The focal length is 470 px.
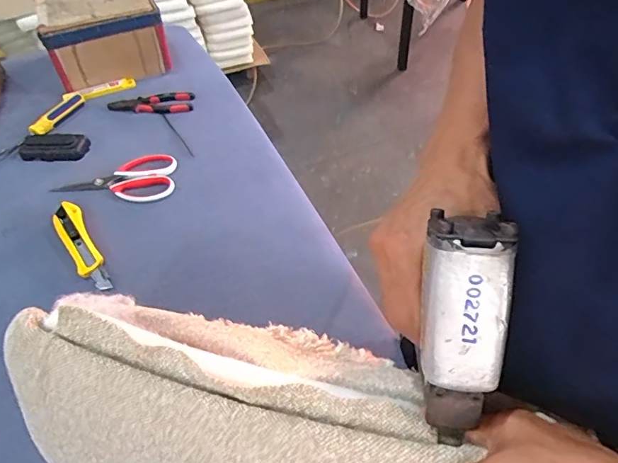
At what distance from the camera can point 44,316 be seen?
0.344m

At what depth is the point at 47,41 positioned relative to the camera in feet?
2.570

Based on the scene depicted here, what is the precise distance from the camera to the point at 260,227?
0.674 m

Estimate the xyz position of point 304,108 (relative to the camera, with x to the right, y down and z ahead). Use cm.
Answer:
(-2.4, -56.9, 213.2)

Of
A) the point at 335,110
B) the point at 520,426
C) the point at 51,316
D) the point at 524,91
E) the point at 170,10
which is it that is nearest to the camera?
the point at 524,91

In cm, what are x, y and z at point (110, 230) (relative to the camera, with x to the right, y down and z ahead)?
(-28.4, -0.2, 65.7)

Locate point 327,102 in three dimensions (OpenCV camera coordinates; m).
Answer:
(0.085, -0.604, 2.154)

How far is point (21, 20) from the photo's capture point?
1779mm

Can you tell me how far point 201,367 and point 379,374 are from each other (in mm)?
128

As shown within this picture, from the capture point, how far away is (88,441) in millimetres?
341

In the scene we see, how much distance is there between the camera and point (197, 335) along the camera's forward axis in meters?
0.351

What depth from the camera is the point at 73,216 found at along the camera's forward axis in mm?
657

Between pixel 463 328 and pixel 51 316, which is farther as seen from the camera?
pixel 51 316

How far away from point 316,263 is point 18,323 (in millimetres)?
362

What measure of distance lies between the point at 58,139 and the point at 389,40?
6.482 ft

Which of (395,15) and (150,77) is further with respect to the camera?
(395,15)

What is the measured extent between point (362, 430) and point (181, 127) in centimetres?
65.9

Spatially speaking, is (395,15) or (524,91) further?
(395,15)

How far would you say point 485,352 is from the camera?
0.815 feet

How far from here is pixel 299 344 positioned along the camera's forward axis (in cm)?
39.1

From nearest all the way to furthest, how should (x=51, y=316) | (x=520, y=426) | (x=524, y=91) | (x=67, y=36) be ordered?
(x=524, y=91) → (x=520, y=426) → (x=51, y=316) → (x=67, y=36)

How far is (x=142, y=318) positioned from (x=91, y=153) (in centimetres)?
51.1

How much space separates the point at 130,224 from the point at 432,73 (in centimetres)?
203.5
